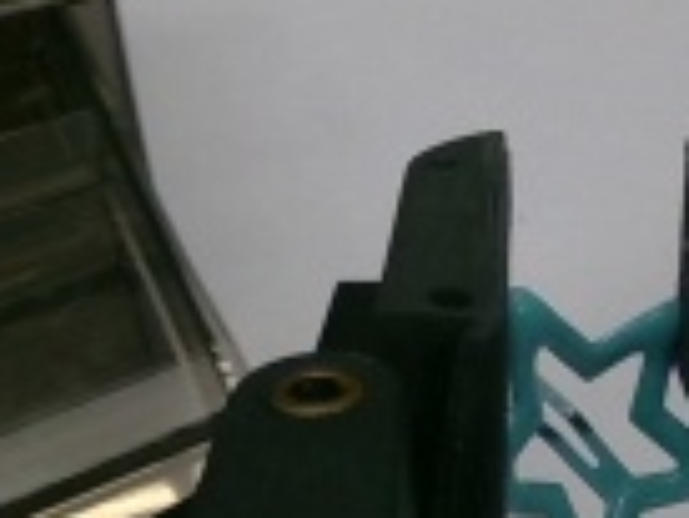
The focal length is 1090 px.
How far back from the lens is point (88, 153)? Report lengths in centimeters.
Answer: 18.9 centimeters.
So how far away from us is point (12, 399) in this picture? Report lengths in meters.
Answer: 0.233 meters.
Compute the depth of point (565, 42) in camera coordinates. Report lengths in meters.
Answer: 0.312 meters.
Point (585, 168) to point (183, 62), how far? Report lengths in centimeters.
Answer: 11.4 centimeters.
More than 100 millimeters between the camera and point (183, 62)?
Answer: Yes.
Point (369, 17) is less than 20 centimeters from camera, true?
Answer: No.
